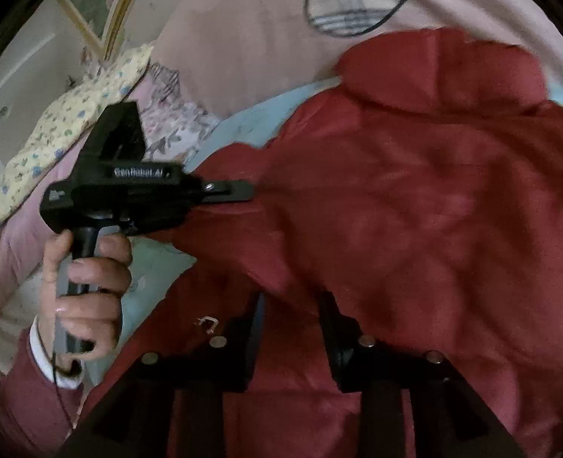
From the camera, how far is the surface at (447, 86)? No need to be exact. about 0.15 metres
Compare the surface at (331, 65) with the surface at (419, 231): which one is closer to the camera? the surface at (419, 231)
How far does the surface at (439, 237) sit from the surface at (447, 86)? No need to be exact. about 0.16 metres
